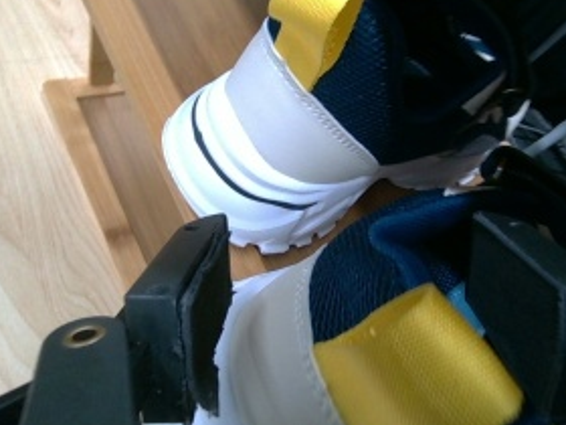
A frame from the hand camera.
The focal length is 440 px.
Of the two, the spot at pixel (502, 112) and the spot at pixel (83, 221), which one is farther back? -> the spot at pixel (83, 221)
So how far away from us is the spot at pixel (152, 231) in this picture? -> 371 millimetres
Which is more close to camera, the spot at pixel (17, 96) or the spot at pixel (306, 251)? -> the spot at pixel (306, 251)
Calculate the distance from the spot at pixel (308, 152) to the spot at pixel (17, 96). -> 333 millimetres
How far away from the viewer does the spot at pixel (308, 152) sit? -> 154 millimetres
